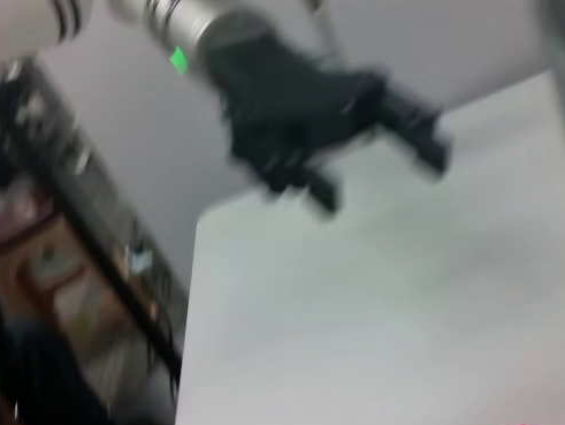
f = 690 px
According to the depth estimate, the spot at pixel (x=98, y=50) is 30.4 in from the camera.
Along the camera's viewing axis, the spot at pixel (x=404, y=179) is 27.1 in out.
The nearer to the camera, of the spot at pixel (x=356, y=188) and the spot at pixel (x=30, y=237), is the spot at pixel (x=356, y=188).
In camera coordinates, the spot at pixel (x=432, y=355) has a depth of 18.5 in.
